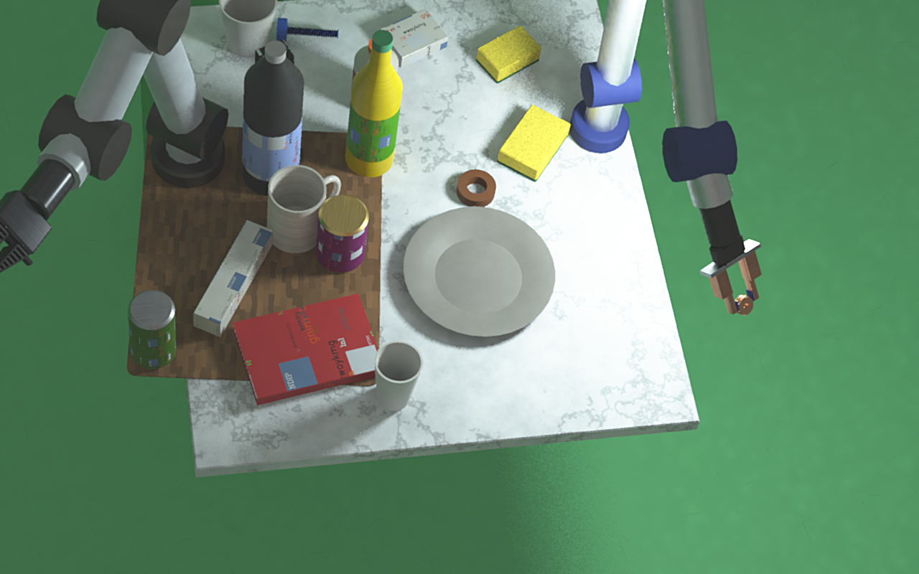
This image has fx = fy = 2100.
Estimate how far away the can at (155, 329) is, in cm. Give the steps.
Real size: about 6.4 cm
Edge pixels: (129, 330), (174, 329)
Size in the image = sqrt((174 - 129)^2 + (330 - 329)^2) = 45 px
Depth = focal length * real size / size in the image = 2100 * 6.4 / 45 = 298.7 cm
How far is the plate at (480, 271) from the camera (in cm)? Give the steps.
Real size: about 23.2 cm
Edge pixels: (403, 271), (555, 271)
Size in the image = 555 - 403 = 152 px
Depth = focal length * real size / size in the image = 2100 * 23.2 / 152 = 320.5 cm
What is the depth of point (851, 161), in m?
4.314
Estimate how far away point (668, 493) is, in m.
3.867
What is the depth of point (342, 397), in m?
3.064
